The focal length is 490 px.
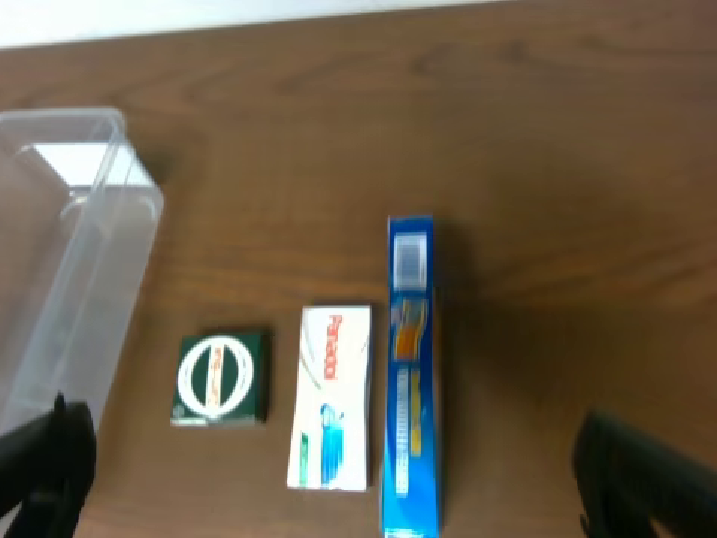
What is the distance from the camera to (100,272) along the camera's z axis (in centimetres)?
35.4

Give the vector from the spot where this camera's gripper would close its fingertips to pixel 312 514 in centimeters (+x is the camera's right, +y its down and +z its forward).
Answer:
(-2.5, 12.7, 22.2)

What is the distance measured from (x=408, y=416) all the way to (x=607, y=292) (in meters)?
0.210

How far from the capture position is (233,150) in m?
0.465

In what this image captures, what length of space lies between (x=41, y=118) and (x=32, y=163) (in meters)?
0.053

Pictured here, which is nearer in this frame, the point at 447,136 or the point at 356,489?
the point at 356,489

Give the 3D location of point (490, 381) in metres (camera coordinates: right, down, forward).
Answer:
(0.092, 0.079, 0.344)

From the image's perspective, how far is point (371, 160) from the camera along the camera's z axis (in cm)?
44.2

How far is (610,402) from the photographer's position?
0.331 meters

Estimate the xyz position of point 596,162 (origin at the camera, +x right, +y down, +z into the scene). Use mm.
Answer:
(199, -90, 416)

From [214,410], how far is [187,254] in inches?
5.87

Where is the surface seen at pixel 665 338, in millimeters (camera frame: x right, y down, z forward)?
(213, 48, 346)

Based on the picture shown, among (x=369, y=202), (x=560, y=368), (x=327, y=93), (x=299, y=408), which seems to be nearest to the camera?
(x=299, y=408)

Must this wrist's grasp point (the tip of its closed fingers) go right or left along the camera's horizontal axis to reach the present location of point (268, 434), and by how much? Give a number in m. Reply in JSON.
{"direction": "left", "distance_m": 0.060}

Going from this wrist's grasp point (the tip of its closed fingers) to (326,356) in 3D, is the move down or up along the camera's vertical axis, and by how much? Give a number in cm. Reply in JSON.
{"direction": "down", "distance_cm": 2.6}

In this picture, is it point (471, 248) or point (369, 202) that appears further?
point (369, 202)

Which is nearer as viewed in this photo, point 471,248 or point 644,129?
point 471,248

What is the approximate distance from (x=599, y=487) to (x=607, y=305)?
0.304m

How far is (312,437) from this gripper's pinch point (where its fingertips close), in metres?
0.231

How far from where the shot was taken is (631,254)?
1.235ft

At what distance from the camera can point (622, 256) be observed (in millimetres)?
377

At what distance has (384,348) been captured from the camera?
36.2cm

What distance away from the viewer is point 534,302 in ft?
1.204

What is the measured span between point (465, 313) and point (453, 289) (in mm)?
21

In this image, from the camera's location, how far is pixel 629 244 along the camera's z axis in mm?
380

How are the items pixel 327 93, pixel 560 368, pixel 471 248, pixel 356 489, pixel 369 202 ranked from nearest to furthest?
pixel 356 489, pixel 560 368, pixel 471 248, pixel 369 202, pixel 327 93

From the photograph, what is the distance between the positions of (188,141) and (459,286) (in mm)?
301
